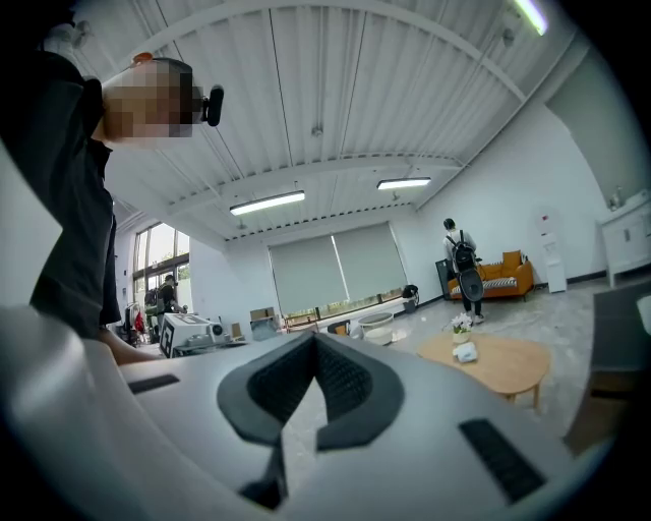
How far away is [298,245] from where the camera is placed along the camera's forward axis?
13.930ft

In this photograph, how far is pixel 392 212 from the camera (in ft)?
14.35

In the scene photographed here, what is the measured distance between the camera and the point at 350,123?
5.103 ft

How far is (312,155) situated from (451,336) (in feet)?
8.83

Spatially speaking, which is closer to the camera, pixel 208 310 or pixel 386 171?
pixel 386 171

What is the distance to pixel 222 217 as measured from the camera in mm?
2839

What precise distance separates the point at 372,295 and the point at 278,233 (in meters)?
3.08

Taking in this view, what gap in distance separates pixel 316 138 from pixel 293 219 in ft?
7.31

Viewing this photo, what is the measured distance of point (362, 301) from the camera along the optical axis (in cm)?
403.3

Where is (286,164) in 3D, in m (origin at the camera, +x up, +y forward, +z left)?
(1.396, 2.034, 0.484)

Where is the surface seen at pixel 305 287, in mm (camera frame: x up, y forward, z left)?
(-748, 4028, 362)

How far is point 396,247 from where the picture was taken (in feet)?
14.18

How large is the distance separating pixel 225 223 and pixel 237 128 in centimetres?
227.2

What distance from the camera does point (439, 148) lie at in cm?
204.7

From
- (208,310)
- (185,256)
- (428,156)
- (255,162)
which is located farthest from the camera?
(185,256)

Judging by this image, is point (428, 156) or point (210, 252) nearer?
point (428, 156)

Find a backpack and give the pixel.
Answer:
(463, 261)

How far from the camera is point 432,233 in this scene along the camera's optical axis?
399.2 cm

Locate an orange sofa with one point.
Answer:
(500, 274)
